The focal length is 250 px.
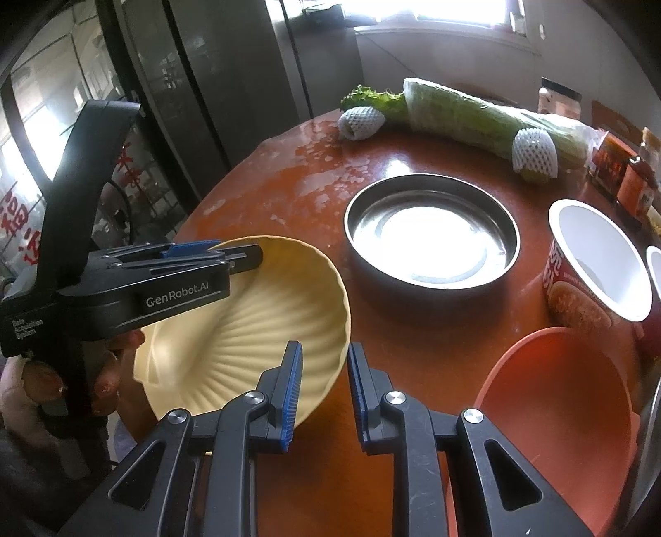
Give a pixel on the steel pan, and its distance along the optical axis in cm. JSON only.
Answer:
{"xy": [432, 231], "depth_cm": 19.7}

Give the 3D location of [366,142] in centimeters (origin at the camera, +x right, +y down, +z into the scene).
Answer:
(5.8, -20.2, 32.6)

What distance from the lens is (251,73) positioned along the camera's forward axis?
62.9 centimetres

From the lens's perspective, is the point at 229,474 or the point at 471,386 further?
the point at 471,386

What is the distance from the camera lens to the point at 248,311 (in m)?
0.172

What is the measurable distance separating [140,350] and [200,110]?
3.824ft

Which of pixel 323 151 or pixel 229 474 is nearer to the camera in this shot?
pixel 229 474

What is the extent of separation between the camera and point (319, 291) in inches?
6.19

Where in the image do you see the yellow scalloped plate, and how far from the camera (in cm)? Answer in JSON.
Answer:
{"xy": [265, 326], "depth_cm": 16.0}

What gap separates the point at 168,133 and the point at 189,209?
2.030 feet

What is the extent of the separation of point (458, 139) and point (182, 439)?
414mm

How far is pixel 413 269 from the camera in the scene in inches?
6.96

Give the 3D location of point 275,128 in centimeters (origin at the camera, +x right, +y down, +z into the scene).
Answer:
(-18.8, -56.6, 80.1)

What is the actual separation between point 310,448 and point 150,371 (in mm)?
113

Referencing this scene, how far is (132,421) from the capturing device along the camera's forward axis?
0.135m

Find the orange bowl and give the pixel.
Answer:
(554, 413)

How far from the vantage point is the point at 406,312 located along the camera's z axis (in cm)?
15.8

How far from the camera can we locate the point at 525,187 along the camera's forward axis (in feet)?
0.706

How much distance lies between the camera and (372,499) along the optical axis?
9.4 cm
